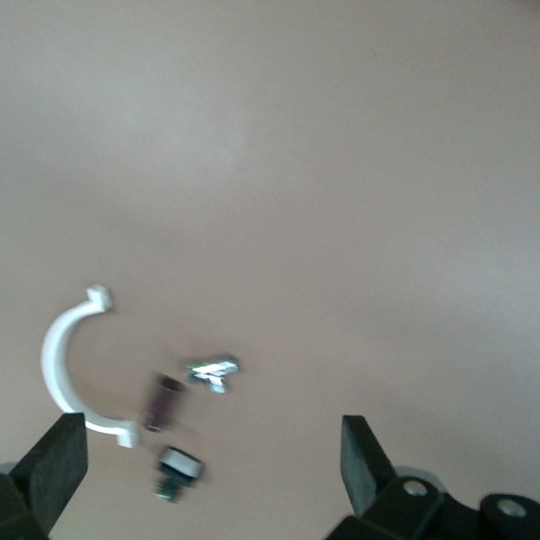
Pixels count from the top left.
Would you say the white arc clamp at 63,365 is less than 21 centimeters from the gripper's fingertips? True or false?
False

